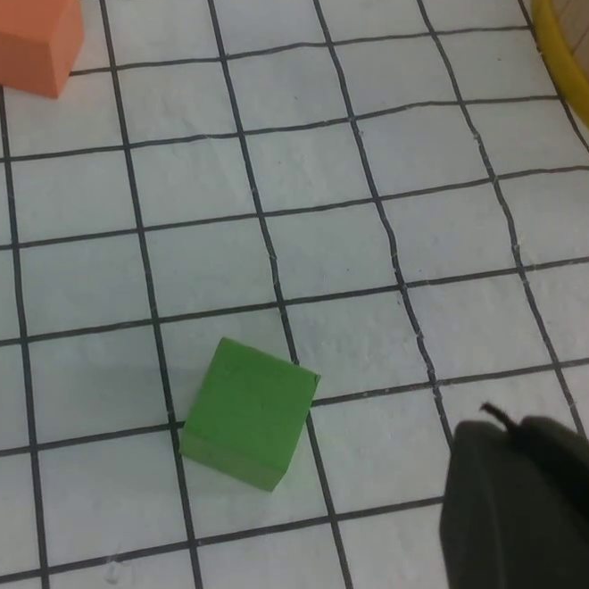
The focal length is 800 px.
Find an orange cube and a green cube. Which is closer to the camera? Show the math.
Orange cube: pixel (22, 16), depth ≈ 31.4 cm
Green cube: pixel (256, 394), depth ≈ 25.4 cm
Comparison: 25.4 < 31.4
Closer to the camera: green cube
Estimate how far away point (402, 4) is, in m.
0.377
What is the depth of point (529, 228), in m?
0.328
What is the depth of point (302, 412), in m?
0.253
